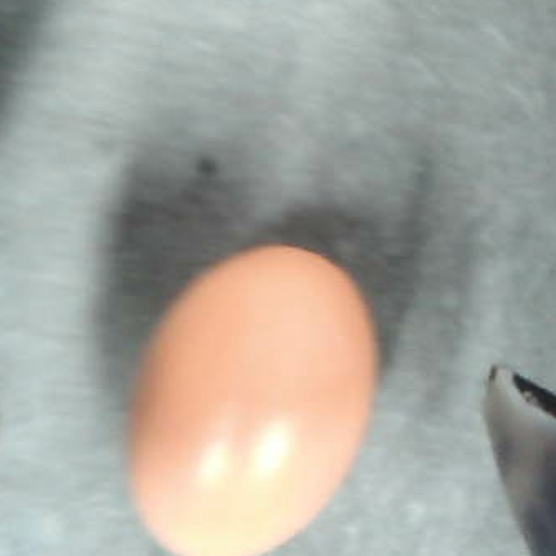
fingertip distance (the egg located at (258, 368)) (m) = 0.005
